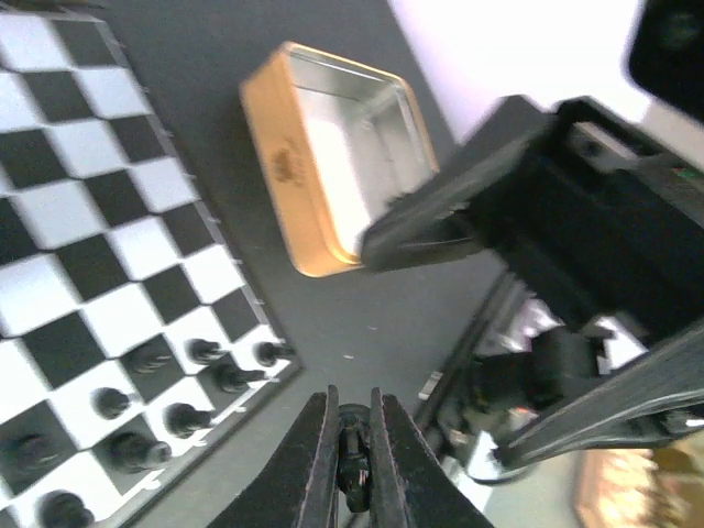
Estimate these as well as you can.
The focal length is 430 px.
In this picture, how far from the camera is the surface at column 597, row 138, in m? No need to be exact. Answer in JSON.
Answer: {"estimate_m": 0.15}
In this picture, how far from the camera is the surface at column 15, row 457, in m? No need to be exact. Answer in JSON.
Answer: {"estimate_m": 0.19}
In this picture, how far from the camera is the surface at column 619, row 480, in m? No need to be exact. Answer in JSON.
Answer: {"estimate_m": 0.65}
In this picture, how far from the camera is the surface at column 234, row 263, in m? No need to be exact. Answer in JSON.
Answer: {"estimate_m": 0.30}
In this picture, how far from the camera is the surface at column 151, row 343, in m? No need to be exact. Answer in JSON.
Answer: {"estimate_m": 0.24}
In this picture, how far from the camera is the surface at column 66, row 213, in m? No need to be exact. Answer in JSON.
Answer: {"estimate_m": 0.23}
